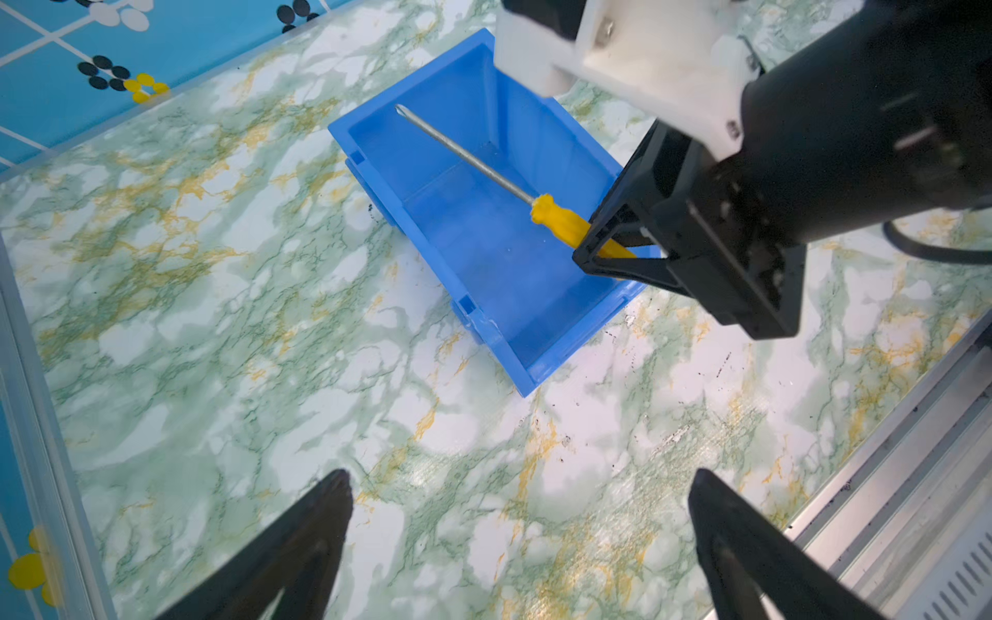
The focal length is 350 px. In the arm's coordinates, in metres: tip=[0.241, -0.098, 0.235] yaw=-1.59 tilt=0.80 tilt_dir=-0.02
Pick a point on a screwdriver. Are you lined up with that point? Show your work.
Screwdriver: pixel (558, 217)
Going straight down, the gripper lands at: (510, 438)
Offset right in the image ≈ 0.027 m
Offset up in the image ≈ 0.120 m
Image right, in the arm's axes = (cos(yaw), sin(yaw)) = (cos(-1.59), sin(-1.59)) = (-0.019, -1.000)
Image up, in the arm's axes = (-sin(yaw), cos(yaw)) = (1.000, -0.019)
Move = offset right * image right + offset up * image up = 0.027 * (-0.019, -1.000) + 0.120 * (1.000, -0.019) = (0.119, -0.029) m
New position = tip + move = (0.241, -0.098) + (0.119, -0.029) = (0.360, -0.127) m
Length of the move = sqrt(0.119^2 + (-0.029)^2) = 0.122 m
Lined up (within 0.02 m)? 0.122 >= 0.02, so no
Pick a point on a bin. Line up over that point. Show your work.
Bin: pixel (483, 258)
Going straight down, the gripper lands at: (510, 438)
Offset right in the image ≈ -0.028 m
Offset up in the image ≈ 0.159 m
Image right, in the arm's axes = (cos(yaw), sin(yaw)) = (cos(-1.59), sin(-1.59)) = (-0.019, -1.000)
Image up, in the arm's axes = (-sin(yaw), cos(yaw)) = (1.000, -0.019)
Move = offset right * image right + offset up * image up = -0.028 * (-0.019, -1.000) + 0.159 * (1.000, -0.019) = (0.160, 0.025) m
New position = tip + move = (0.241, -0.098) + (0.160, 0.025) = (0.401, -0.073) m
Length of the move = sqrt(0.160^2 + 0.025^2) = 0.162 m
Lined up before moving (within 0.02 m)? 0.162 >= 0.02, so no
